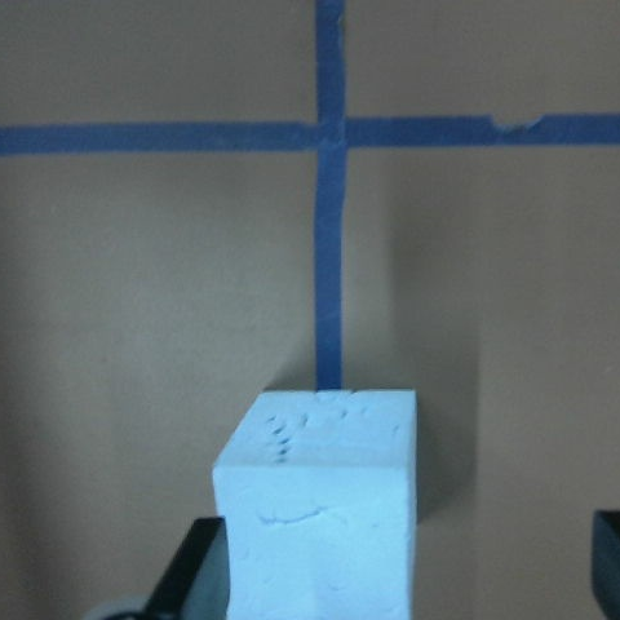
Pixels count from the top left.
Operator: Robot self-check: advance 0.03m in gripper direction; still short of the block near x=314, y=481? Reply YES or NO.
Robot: NO
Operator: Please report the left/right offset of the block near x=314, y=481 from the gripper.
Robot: Probably 26mm to the left.
